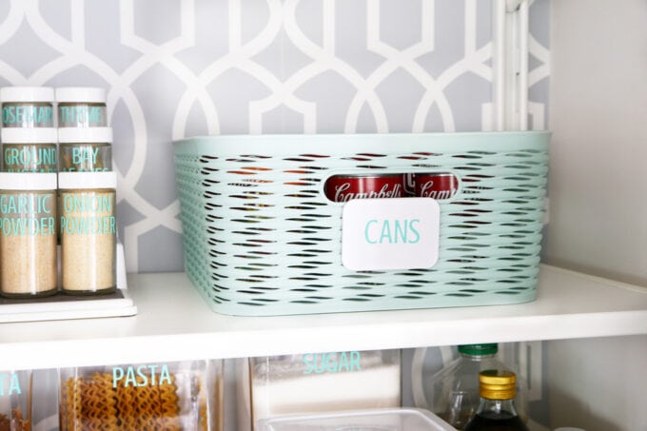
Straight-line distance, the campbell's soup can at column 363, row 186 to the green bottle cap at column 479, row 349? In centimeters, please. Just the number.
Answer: 28.8
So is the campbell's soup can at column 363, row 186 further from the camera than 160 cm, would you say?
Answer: No.
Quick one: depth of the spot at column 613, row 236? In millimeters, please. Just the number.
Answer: 1367
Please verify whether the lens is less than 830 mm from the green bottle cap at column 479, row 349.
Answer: No.
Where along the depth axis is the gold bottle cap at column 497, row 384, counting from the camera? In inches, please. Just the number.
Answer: 49.8
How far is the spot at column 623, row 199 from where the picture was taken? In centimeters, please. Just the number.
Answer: 134.3
